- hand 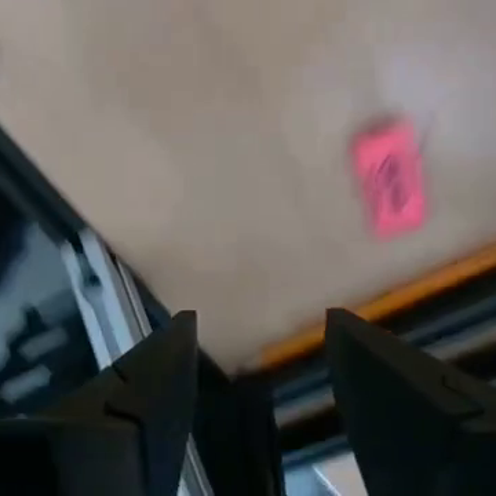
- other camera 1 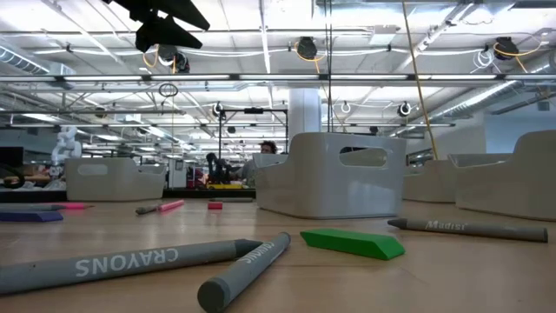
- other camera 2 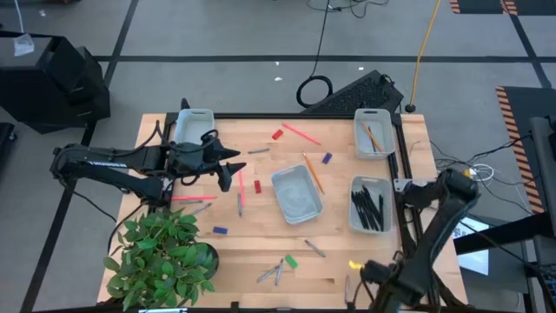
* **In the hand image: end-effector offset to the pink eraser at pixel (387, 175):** right 0.059 m, then up 0.020 m, then forward 0.085 m
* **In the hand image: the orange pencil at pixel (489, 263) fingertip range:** 0.152 m
